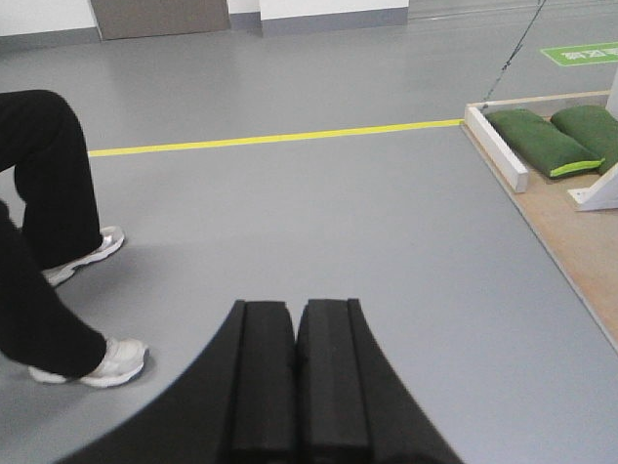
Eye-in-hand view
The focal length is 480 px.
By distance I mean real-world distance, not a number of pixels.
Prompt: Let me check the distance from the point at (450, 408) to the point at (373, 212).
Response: In the real scene, the point at (450, 408) and the point at (373, 212) are separated by 2.3 feet, point to point.

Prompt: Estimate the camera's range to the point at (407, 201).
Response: The point at (407, 201) appears at a camera distance of 5.3 feet.

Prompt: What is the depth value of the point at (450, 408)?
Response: Along the camera's viewing axis, the point at (450, 408) is 3.4 feet out.

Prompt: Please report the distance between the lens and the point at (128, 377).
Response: The z-distance from the camera to the point at (128, 377) is 3.7 feet.

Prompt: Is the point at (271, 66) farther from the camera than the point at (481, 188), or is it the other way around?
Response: Comparing the point at (271, 66) with the point at (481, 188), the object at greater depth is the point at (271, 66).

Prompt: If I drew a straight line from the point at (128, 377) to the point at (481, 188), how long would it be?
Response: Going straight from the point at (128, 377) to the point at (481, 188) covers 4.1 feet.

